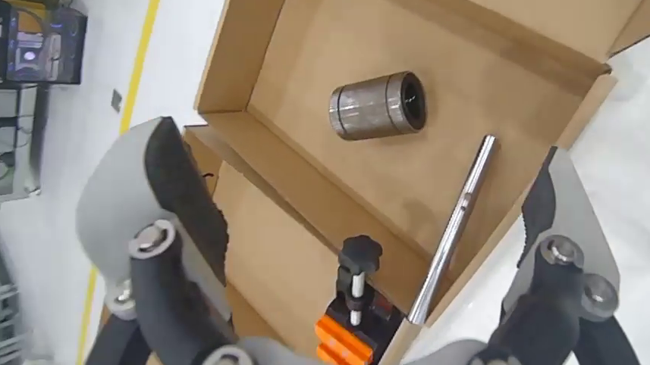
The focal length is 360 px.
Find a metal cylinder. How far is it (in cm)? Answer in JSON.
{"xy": [377, 104], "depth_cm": 28.4}
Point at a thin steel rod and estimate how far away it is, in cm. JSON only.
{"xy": [452, 226], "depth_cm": 27.7}
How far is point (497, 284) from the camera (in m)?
0.293
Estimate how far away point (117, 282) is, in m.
0.075
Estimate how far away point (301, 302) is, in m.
0.416
